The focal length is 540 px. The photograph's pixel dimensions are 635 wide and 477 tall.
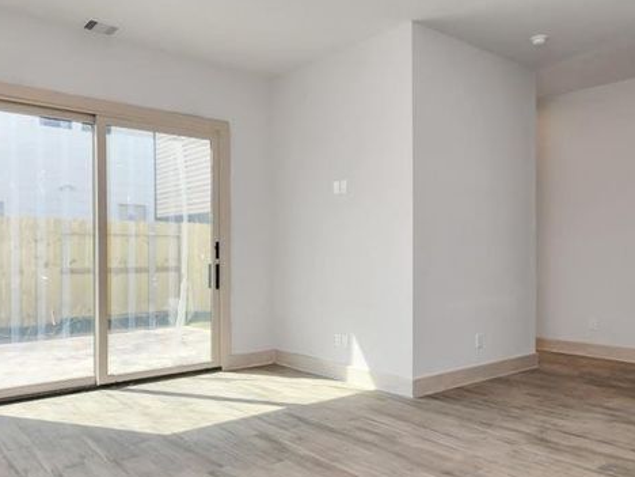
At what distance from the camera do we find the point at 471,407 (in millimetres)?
4086

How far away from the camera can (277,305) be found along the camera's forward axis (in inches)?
224

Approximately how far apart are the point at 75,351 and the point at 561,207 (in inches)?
223

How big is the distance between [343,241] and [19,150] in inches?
111

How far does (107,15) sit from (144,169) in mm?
1309

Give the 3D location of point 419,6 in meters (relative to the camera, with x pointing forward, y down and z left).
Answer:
(4.21, -1.74, -0.76)

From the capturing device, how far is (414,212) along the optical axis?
14.6ft

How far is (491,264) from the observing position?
5151 millimetres

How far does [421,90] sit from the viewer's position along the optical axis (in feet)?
14.9

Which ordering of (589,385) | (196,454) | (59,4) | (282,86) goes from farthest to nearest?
(282,86) > (589,385) > (59,4) > (196,454)

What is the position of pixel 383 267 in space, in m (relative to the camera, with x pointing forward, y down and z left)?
(4.65, 0.25, -0.55)

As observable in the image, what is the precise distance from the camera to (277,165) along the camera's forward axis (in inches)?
227

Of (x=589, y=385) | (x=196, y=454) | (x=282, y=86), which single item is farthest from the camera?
(x=282, y=86)

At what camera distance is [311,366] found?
523 centimetres

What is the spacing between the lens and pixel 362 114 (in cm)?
489

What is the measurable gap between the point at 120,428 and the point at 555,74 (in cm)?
538

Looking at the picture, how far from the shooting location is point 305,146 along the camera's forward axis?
5.43 m

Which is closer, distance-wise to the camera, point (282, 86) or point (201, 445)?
point (201, 445)

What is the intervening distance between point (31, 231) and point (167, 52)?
2041mm

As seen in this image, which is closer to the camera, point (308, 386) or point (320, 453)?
point (320, 453)

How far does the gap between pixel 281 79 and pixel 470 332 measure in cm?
318

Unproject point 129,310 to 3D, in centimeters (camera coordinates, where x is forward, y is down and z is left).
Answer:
(477, 65, 169)

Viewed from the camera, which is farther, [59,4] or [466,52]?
[466,52]
